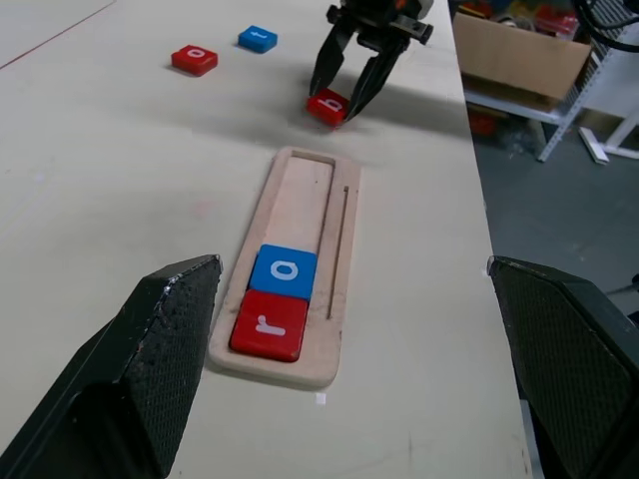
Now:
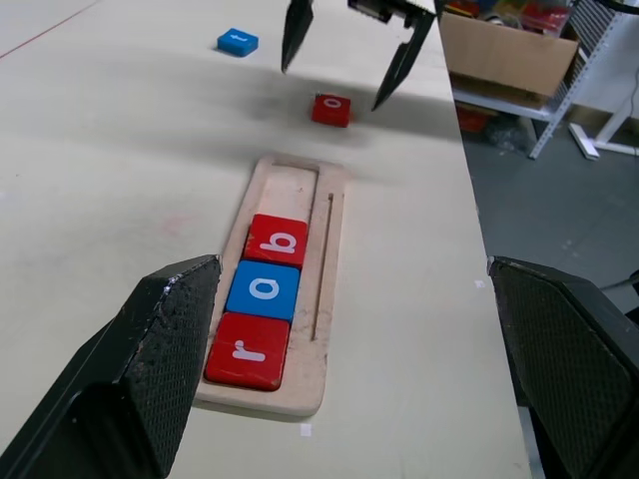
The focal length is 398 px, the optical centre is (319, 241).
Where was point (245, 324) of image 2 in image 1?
[266, 301]
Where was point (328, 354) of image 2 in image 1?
[343, 331]
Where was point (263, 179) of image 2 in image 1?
[281, 170]
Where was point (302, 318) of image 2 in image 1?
[318, 299]
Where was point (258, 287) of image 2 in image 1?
[278, 269]
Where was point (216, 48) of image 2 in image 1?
[236, 44]
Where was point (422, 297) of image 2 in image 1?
[430, 285]
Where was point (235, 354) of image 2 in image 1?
[257, 328]
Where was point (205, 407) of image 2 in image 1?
[229, 374]
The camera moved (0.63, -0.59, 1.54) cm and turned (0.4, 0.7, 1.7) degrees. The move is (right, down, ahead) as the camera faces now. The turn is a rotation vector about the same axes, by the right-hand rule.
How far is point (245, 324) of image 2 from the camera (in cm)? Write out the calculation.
Match in image 1: (266, 301)
Lens distortion: small
With the camera's turn undone = (266, 301) rotated by (-0.4, -0.7, -1.7) degrees = (263, 306)
Parallax in x = 263 − 245 = 18 px
Pixels from centre = 263 − 319 = -56 px
Depth = (focal length × move right − pixels from centre × move ahead) ÷ parallax = (398 × 0.63 − (-56) × 1.54) ÷ 18 = (250.74 − (-86.24)) ÷ 18 = 336.98 ÷ 18 = 18.7 cm
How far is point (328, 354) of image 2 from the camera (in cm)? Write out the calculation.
Match in image 1: (343, 331)
Lens distortion: small
With the camera's turn undone = (343, 331) rotated by (-0.4, -0.7, -1.7) degrees = (341, 333)
Parallax in y = 333 − 354 = -21 px
Pixels from centre = 333 − 241 = 92 px
Depth = (focal length × move down − pixels from centre × move ahead) ÷ parallax = (398 × (-0.59) − 92 × 1.54) ÷ (-21) = (-234.82 − 141.68) ÷ (-21) = -376.5 ÷ (-21) = 17.9 cm
